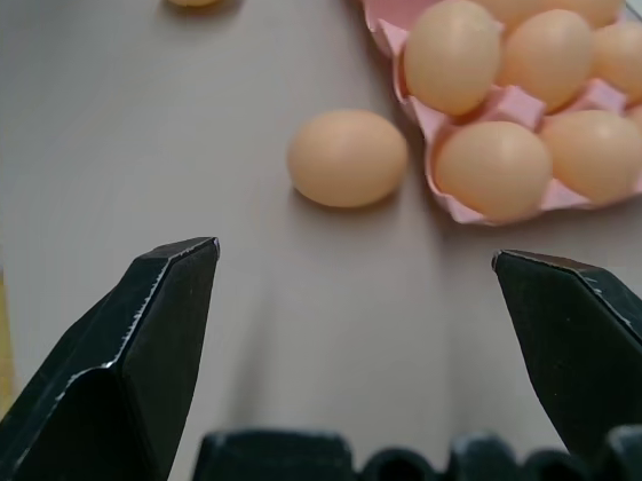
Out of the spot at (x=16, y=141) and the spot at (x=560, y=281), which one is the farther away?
The spot at (x=16, y=141)
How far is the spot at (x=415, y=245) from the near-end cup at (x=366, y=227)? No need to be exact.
Not in view
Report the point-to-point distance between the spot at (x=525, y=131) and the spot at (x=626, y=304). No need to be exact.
12 cm
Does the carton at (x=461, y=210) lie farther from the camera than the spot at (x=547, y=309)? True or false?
True
